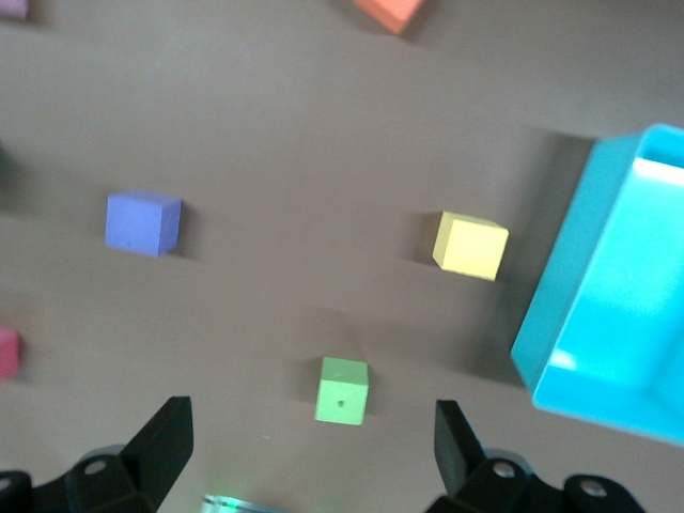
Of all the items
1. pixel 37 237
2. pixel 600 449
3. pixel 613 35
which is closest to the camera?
pixel 613 35

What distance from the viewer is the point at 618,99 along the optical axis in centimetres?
48.2

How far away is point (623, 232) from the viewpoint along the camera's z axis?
0.519m

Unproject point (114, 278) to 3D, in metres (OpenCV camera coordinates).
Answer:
(-0.308, 0.027, 0.551)

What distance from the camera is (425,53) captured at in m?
0.473

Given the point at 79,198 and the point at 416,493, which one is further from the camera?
the point at 416,493

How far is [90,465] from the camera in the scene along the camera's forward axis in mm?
105

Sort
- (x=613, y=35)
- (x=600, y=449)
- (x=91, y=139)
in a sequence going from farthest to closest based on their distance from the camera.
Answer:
(x=600, y=449), (x=91, y=139), (x=613, y=35)

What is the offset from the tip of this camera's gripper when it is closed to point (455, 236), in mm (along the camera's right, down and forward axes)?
(135, -84, 299)

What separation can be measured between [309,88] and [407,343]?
0.351 meters

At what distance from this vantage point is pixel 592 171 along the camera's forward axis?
19.07 inches

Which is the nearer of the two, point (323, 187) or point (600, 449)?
point (323, 187)

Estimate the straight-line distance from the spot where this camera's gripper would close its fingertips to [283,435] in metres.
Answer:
0.496

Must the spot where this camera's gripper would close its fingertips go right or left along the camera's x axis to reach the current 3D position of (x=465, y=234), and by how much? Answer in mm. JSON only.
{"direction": "right", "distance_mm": 145}

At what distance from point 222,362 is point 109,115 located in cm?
34.9

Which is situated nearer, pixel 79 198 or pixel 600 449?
pixel 79 198

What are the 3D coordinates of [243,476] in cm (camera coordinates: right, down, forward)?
(-15.6, 33.4, 62.9)

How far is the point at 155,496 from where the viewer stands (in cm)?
12.1

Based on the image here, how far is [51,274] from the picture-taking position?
55.1 centimetres

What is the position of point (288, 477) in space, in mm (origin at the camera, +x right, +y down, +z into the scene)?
(-87, 335, 629)

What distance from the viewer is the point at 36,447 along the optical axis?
623mm

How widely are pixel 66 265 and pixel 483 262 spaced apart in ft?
1.753

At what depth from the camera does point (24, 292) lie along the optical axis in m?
0.558

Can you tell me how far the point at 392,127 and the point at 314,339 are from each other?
11.60 inches

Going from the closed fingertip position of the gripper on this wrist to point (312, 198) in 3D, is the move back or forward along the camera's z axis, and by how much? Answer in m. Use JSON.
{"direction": "forward", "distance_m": 0.354}

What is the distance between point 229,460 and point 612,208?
0.609 meters

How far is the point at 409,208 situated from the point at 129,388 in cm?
47.1
